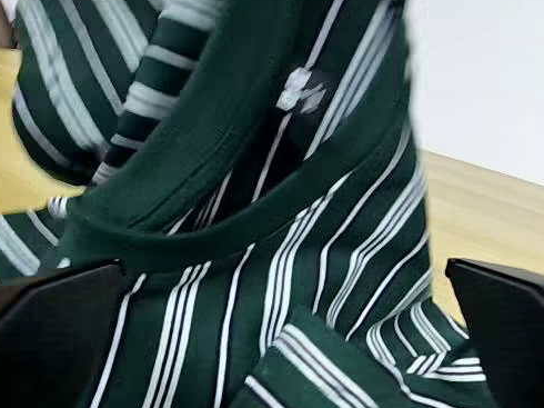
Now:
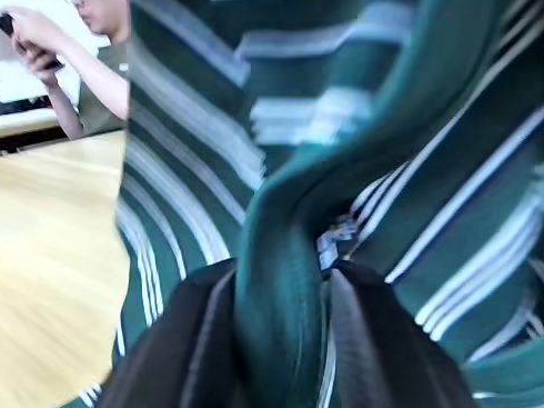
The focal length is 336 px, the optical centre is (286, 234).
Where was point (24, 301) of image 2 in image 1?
out of view
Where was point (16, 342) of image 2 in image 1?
out of view
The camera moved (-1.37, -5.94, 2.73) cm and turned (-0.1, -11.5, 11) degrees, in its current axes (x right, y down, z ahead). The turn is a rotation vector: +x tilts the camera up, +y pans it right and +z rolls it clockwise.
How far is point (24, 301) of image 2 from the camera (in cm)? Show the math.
Same point in image 1: out of view, so can't triangulate
Depth ≈ 25.2 cm
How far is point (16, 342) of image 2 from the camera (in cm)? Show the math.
Same point in image 1: out of view, so can't triangulate
Depth ≈ 21.6 cm
